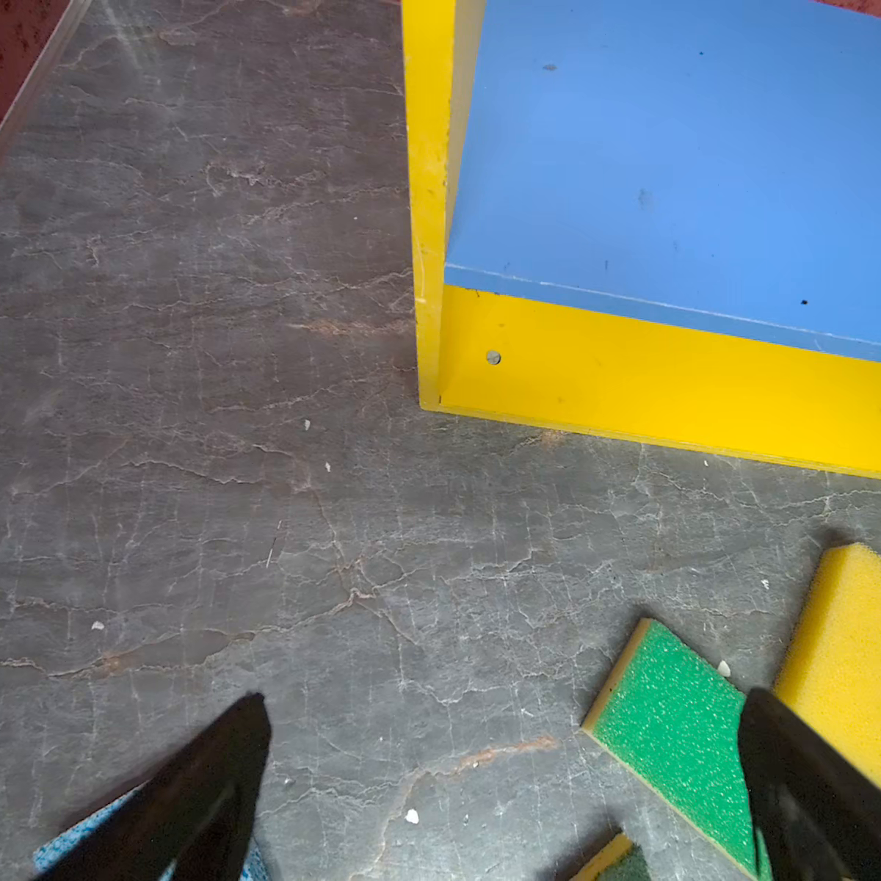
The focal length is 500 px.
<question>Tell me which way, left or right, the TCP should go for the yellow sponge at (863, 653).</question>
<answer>right</answer>
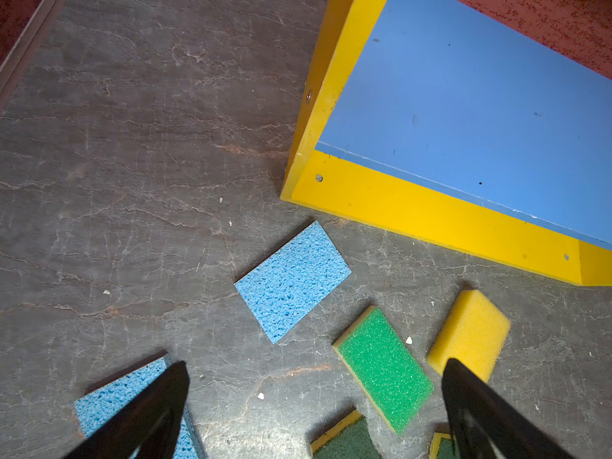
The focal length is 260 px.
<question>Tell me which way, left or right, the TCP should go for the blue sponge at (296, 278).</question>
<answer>left</answer>
